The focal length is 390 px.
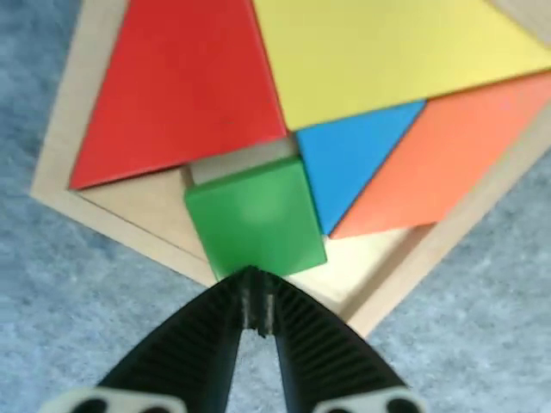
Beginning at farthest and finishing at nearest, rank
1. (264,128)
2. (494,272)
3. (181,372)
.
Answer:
1. (494,272)
2. (264,128)
3. (181,372)

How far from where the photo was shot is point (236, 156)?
11.6 cm

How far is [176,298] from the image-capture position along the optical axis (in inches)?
5.77

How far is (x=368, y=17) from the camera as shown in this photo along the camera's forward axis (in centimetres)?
9.2

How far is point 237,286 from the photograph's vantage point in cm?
11.2

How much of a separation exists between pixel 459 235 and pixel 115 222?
0.108 m

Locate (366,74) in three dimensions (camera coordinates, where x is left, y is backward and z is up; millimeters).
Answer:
(-20, -97, 33)

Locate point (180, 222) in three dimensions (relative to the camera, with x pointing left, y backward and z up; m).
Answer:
(0.033, -0.123, -0.005)

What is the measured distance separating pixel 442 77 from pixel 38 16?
0.109 m

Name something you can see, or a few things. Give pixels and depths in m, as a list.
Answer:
- square wooden tray (57, 160): 0.116 m
- green square (254, 219): 0.120 m
- small blue triangle (349, 164): 0.110 m
- red triangle (182, 86): 0.103 m
- yellow triangle (387, 52): 0.095 m

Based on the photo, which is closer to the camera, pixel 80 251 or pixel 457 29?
pixel 457 29

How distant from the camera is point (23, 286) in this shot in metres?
0.150

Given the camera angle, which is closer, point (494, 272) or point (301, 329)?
point (301, 329)

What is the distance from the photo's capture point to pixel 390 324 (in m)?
0.144

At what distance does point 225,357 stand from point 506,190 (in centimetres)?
9.3

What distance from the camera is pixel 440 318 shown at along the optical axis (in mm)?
140

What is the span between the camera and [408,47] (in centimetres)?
9.4

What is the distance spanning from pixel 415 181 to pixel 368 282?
4.2 cm
